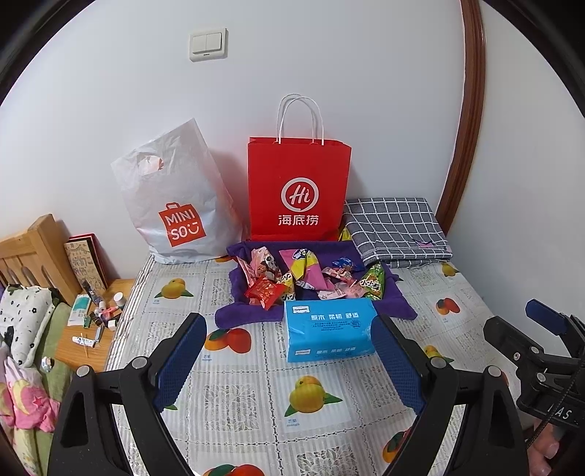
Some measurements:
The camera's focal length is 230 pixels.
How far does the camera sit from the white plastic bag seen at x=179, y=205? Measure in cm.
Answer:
41.6 cm
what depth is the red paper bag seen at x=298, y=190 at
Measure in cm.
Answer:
48.3 cm
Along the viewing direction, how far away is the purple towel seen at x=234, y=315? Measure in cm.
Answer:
37.3 cm
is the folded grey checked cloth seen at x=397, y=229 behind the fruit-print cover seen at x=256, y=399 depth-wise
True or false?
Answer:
True
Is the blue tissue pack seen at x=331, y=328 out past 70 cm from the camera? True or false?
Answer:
False
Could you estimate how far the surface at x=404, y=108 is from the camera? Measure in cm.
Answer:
47.7 cm
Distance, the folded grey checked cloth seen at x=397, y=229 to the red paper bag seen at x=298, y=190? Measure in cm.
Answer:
32.2 cm
